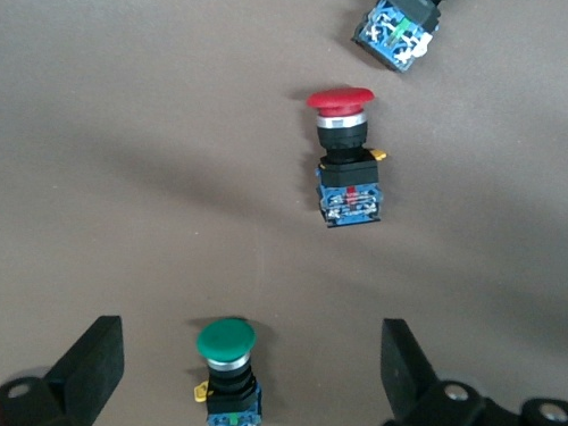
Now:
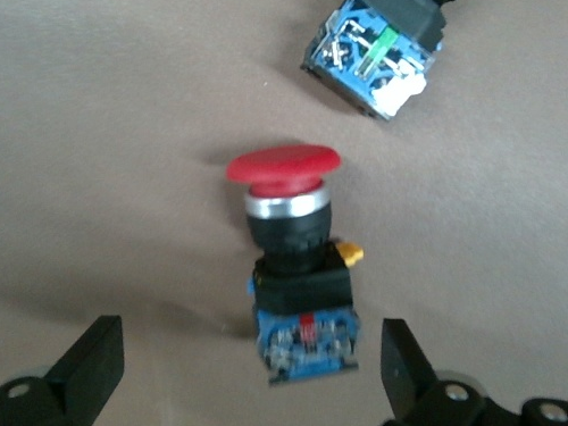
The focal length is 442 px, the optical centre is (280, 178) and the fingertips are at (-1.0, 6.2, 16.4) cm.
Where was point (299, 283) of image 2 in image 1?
[347, 167]
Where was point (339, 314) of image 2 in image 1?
[370, 187]
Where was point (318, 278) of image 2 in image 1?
[358, 165]
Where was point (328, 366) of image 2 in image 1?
[362, 218]
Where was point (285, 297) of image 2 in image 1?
[339, 174]
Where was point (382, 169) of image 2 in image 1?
[400, 105]
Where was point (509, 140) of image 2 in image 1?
[484, 87]
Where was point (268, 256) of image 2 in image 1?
[329, 152]
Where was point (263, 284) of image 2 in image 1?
[326, 168]
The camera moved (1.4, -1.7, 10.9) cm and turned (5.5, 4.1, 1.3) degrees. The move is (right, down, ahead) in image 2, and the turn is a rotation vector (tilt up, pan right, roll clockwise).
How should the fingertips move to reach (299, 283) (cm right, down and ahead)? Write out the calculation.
Same point in image 1: (347, 167)
Lens distortion: small
Without the rotation = (347, 167) rotated by (-5.5, -4.1, -1.3) degrees = (315, 208)
Shift in y = 208 - 283 = -75 px
Pixels from centre = 208 - 178 = 30 px
Depth = (focal length * move down - pixels from centre * move ahead) / shift = (442 * (-1.7) - 30 * 10.9) / (-75) = (-751.4 - 327) / (-75) = -1078.4 / (-75) = 14.4 cm
Right of the camera = (x - centre x) * depth / focal length = (299 - 280) * 14.4 / 442 = 0.6 cm
Down from the camera = (y - centre y) * depth / focal length = (283 - 178) * 14.4 / 442 = 3.4 cm
From the fingertips = (right, down, depth) - fingertips = (0.6, 3.4, 14.4) - (-1.0, 6.2, 16.4) = (1.6, -2.8, -2.0) cm
Would closing now pinch that exact spot? no
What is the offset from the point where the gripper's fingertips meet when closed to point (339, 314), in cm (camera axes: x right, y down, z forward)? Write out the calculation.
Same point in image 1: (370, 187)
Lens distortion: small
Without the rotation = (370, 187) rotated by (-5.5, -4.1, -1.3) degrees = (339, 228)
Shift in y = 228 - 314 = -86 px
Pixels from centre = 228 - 178 = 50 px
Depth = (focal length * move down - pixels from centre * move ahead) / shift = (442 * (-1.7) - 50 * 10.9) / (-86) = (-751.4 - 545) / (-86) = -1296.4 / (-86) = 15.1 cm
Right of the camera = (x - centre x) * depth / focal length = (339 - 280) * 15.1 / 442 = 2.0 cm
Down from the camera = (y - centre y) * depth / focal length = (314 - 178) * 15.1 / 442 = 4.6 cm
From the fingertips = (right, down, depth) - fingertips = (2.0, 4.6, 15.1) - (-1.0, 6.2, 16.4) = (3.0, -1.6, -1.3) cm
Would closing now pinch that exact spot? maybe
